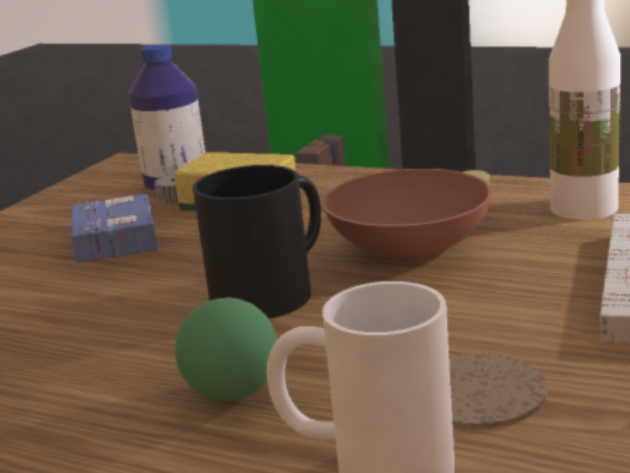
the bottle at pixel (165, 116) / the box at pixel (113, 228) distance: 19 centimeters
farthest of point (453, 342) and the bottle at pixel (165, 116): the bottle at pixel (165, 116)
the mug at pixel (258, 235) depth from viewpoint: 76 centimeters
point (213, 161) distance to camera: 104 centimeters
